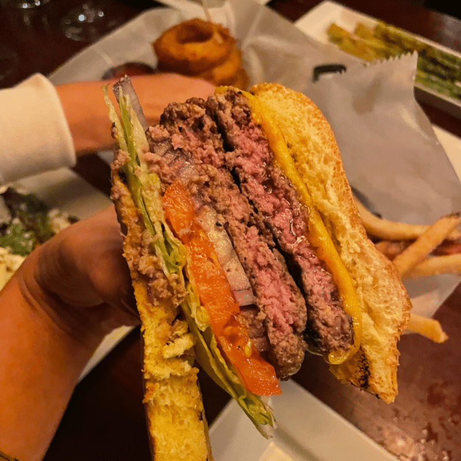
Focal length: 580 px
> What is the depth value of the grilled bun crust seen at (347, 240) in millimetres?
about 199mm
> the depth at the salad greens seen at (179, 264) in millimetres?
about 182mm
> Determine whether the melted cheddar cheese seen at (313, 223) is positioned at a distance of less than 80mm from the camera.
no
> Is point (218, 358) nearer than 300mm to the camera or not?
yes
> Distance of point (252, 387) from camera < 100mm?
no
